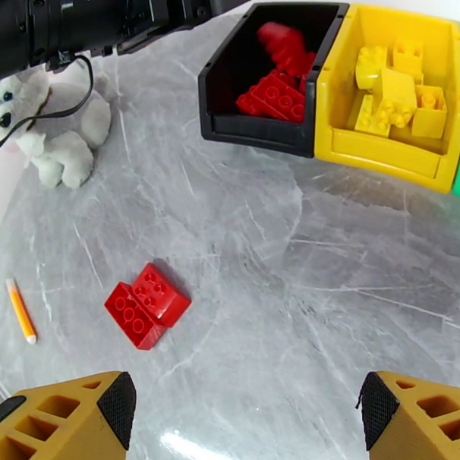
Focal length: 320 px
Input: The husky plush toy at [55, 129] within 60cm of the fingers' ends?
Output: yes
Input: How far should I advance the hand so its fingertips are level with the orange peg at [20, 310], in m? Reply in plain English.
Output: The forward offset of the orange peg at [20, 310] from the gripper's fingertips along the gripper's axis is 0.213m.
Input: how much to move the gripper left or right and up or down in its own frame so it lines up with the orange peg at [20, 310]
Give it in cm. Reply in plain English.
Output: Aligning the claw with the orange peg at [20, 310] in the gripper frame takes 32.3cm left and 17.8cm down.
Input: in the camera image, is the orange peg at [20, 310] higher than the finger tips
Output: Yes.
